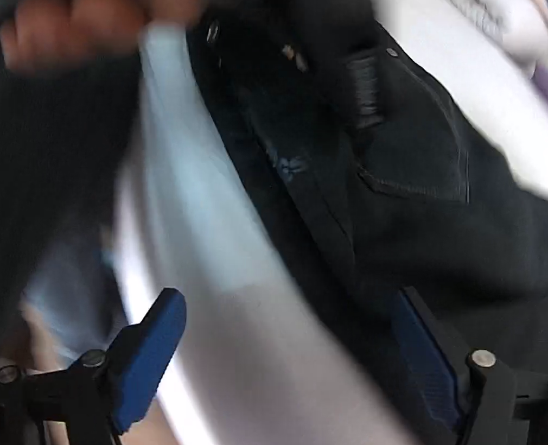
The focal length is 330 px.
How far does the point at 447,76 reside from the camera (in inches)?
18.41

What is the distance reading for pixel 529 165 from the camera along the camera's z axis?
0.462 meters

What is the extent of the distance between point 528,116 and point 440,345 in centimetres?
84.7

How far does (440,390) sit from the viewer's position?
0.071 metres

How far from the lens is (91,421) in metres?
0.054

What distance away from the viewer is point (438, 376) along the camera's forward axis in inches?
2.87

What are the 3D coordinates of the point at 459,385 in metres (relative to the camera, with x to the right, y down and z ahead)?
(0.043, 0.039, 0.064)

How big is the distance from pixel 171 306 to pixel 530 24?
1.418 metres

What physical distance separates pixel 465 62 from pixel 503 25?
0.544 metres

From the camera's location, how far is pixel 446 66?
491 mm

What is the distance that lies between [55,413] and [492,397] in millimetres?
101

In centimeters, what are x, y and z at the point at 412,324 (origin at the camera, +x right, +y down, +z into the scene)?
(4.1, 3.1, 9.2)

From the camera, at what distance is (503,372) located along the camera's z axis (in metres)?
0.062

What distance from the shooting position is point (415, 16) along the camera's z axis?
0.576 meters

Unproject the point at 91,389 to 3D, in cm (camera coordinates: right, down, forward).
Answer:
(-4.3, 3.9, 6.3)

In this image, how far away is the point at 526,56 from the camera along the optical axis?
936 mm
